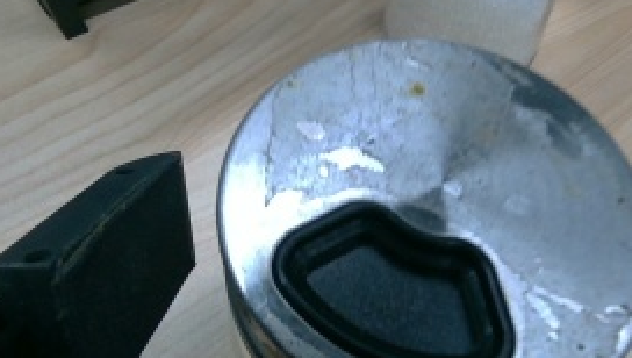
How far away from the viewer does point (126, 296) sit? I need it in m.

The depth is 0.08 metres.

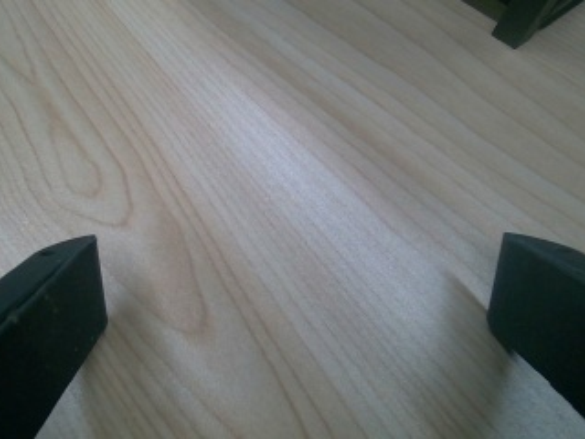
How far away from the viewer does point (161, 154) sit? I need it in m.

The depth is 0.11 metres.

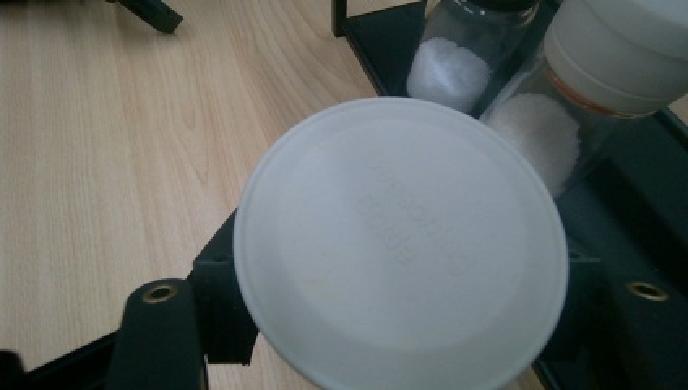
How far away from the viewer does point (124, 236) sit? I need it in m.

The depth is 0.21 metres.

